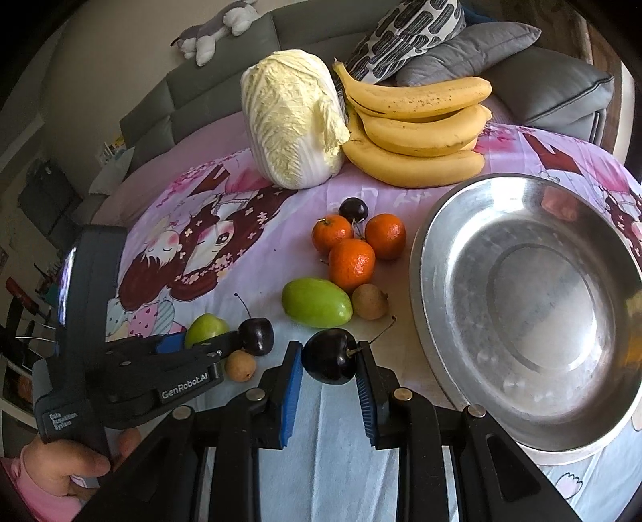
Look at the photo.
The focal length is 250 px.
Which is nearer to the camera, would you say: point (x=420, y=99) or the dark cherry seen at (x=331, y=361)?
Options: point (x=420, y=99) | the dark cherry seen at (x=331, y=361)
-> the dark cherry seen at (x=331, y=361)
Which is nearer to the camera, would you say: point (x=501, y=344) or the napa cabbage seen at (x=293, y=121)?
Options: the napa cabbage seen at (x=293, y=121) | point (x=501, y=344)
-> point (x=501, y=344)
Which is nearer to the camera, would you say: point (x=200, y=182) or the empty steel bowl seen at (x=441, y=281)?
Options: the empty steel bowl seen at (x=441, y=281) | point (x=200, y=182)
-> the empty steel bowl seen at (x=441, y=281)
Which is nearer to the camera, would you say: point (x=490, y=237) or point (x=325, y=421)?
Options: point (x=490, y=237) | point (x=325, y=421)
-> point (x=325, y=421)
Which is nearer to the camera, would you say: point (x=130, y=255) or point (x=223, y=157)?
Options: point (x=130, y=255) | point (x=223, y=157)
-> point (x=130, y=255)
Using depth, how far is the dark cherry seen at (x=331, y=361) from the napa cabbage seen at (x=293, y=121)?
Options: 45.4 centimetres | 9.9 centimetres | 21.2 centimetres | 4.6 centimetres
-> 21.2 centimetres
